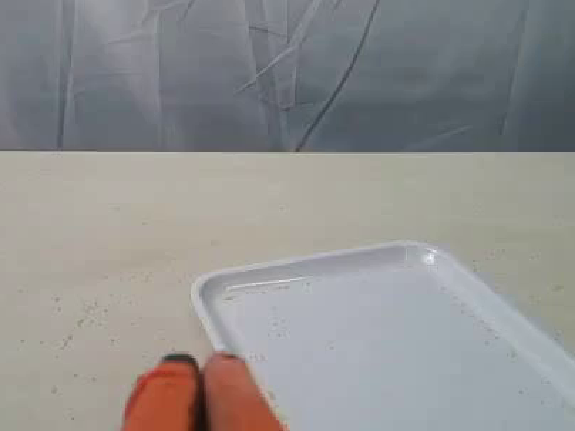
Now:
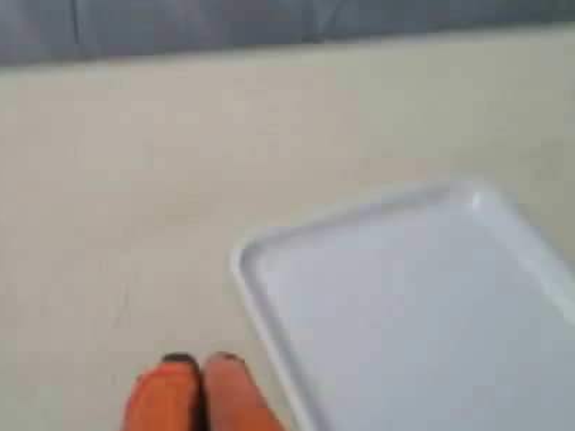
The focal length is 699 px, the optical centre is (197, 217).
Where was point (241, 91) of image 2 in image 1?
[211, 175]
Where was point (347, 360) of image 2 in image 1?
[303, 370]
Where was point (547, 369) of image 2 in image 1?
[505, 386]
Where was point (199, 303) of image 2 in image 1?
[155, 320]
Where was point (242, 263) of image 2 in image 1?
[202, 293]
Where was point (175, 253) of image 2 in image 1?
[135, 282]
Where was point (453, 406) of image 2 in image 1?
[411, 412]
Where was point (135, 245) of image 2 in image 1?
[96, 274]
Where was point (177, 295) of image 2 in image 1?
[133, 312]
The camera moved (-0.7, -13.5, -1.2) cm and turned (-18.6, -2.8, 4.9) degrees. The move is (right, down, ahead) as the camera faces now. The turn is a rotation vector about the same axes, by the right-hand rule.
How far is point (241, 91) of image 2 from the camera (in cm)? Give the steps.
In image 1: (211, 175)
Lens distortion: small
With the camera's turn undone = (211, 175) rotated by (18.6, 2.8, -4.9) degrees = (234, -69)
Shift in y = -69 - 91 = -160 px
Pixels from centre = -69 - 217 = -286 px
Depth = (focal length * move down - pixels from centre * move ahead) / shift = (699 * (-13.5) - (-286) * (-1.2)) / (-160) = (-9436.5 - 343.2) / (-160) = -9779.7 / (-160) = 61.1 cm
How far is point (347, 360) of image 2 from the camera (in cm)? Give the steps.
In image 1: (303, 370)
Lens distortion: small
With the camera's turn undone = (303, 370) rotated by (18.6, 2.8, -4.9) degrees = (339, 130)
Shift in y = 130 - 360 = -230 px
Pixels from centre = 130 - 217 = -87 px
Depth = (focal length * move down - pixels from centre * move ahead) / shift = (699 * (-13.5) - (-87) * (-1.2)) / (-230) = (-9436.5 - 104.4) / (-230) = -9540.9 / (-230) = 41.5 cm
